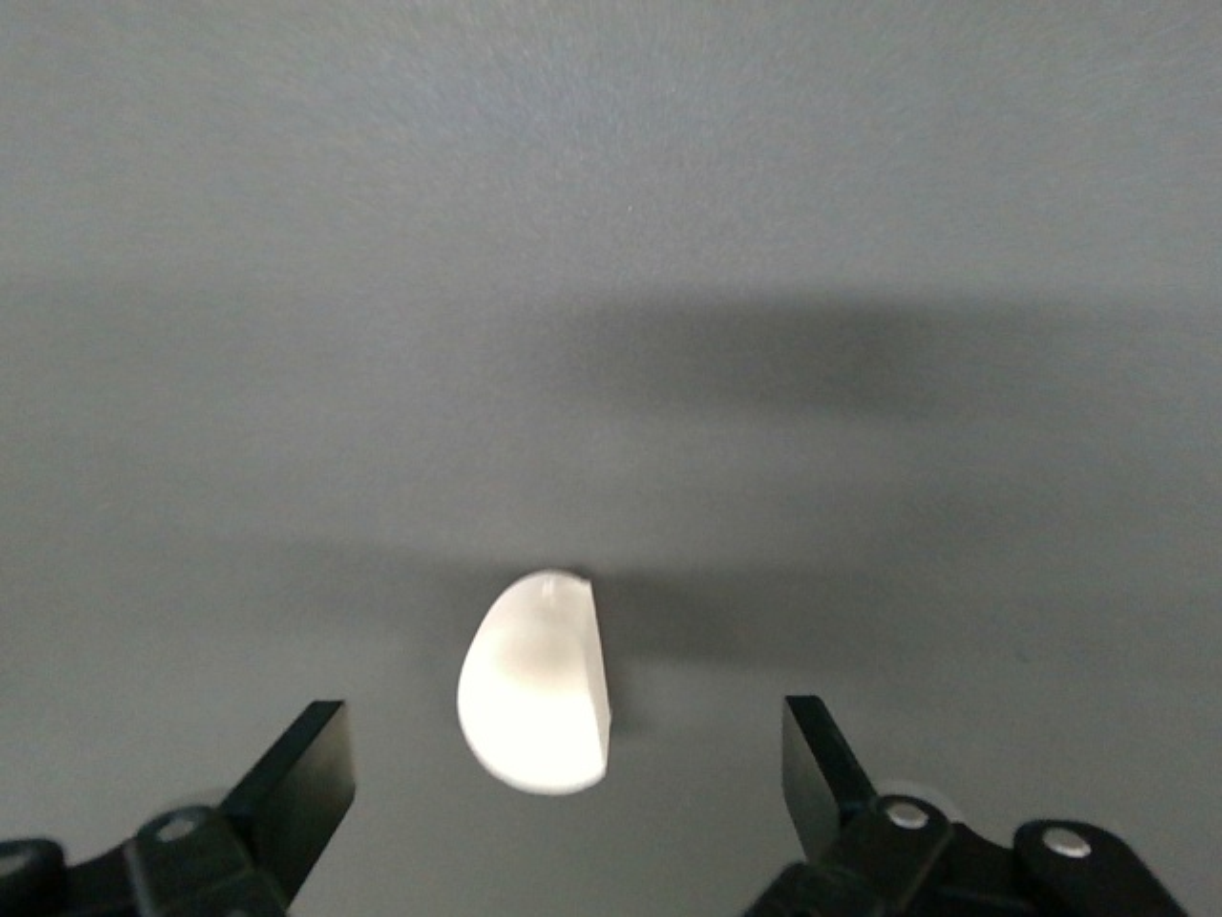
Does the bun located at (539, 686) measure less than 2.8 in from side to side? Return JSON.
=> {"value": true}
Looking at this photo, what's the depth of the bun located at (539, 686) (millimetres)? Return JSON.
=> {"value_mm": 225}
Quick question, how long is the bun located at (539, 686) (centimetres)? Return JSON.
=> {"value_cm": 6.8}
